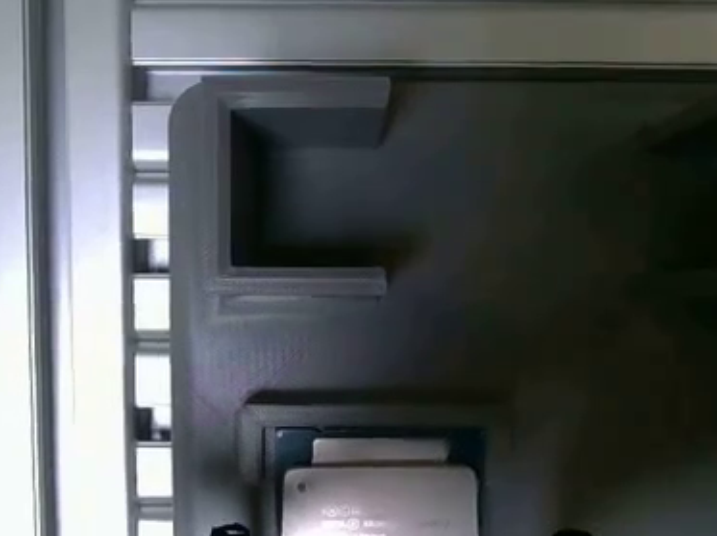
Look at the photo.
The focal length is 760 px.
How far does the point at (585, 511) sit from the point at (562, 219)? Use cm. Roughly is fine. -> Straight line: 7 cm.
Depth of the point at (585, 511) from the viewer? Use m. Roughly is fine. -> About 0.17 m from the camera.
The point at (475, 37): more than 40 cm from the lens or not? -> No.
